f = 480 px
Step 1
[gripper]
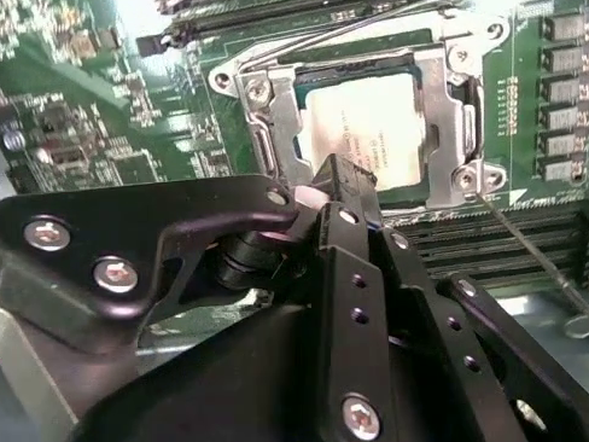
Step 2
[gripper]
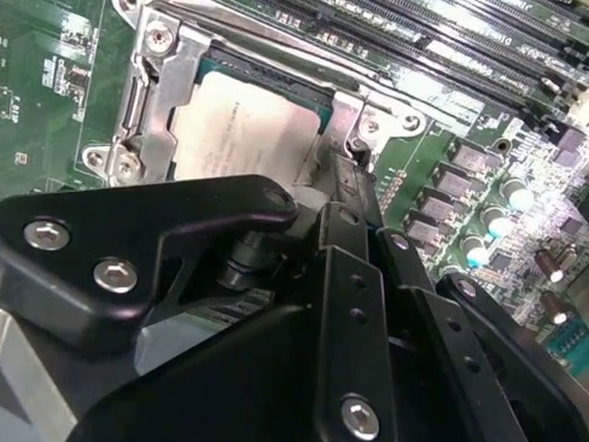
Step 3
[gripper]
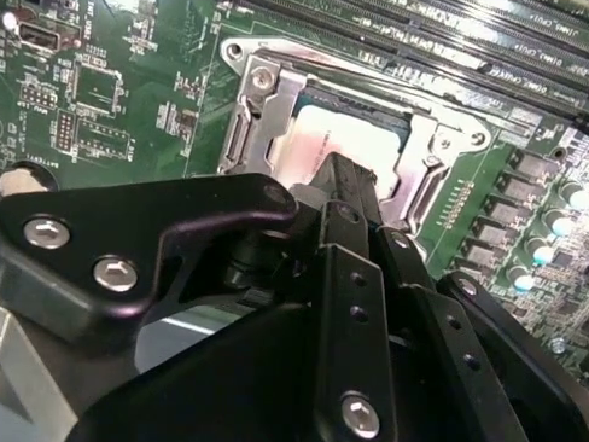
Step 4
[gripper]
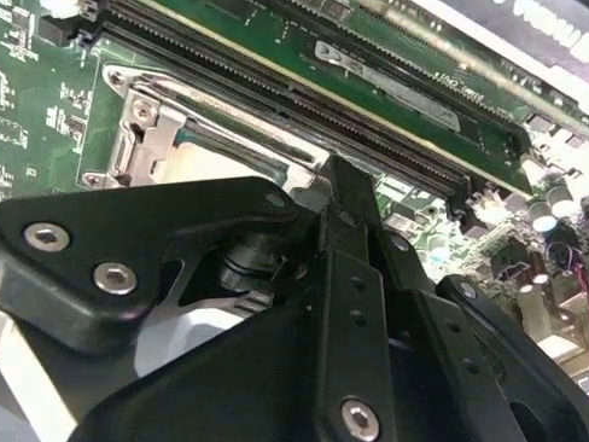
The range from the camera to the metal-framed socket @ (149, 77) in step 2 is 14.8 cm.
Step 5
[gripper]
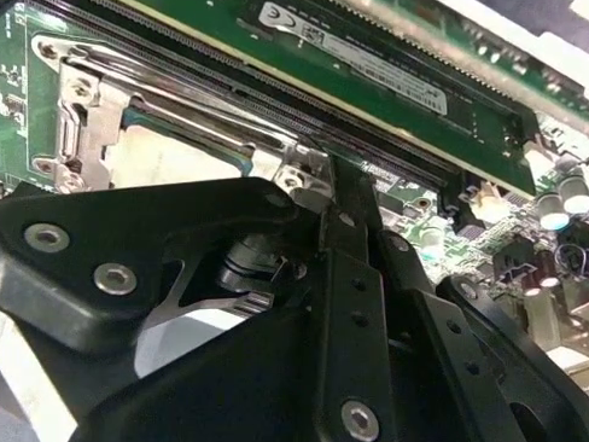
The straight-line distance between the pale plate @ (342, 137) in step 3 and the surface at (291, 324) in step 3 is 10.0 cm.
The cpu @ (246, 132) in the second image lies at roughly 15.3 cm from the camera.
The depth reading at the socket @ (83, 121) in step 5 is 15.5 cm.
